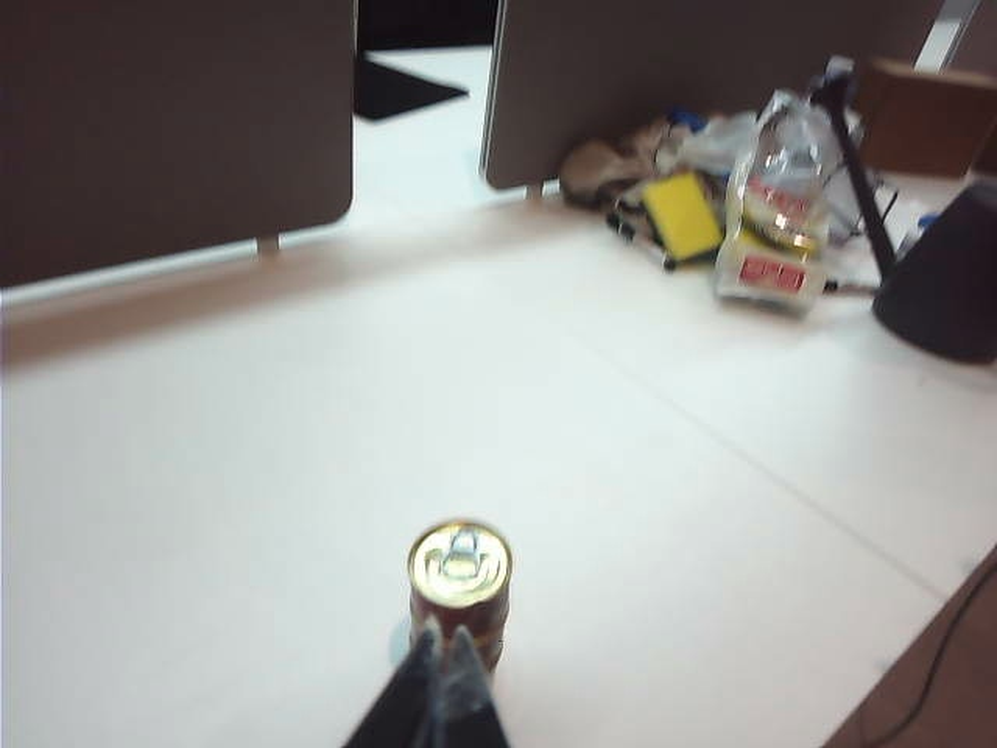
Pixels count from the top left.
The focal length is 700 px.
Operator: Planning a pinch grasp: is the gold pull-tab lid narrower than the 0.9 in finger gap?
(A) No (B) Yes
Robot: A
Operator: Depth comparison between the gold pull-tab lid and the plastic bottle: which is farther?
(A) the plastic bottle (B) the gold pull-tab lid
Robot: A
